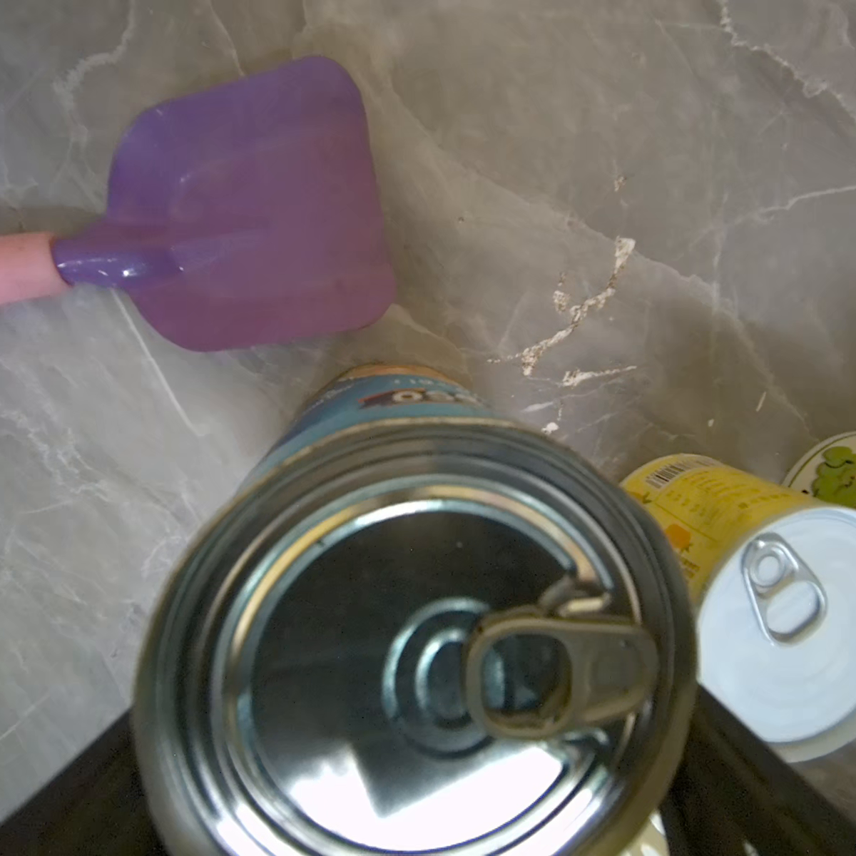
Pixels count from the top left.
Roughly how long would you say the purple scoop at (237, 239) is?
~10.0 cm.
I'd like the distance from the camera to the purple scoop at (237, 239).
~15.1 cm.
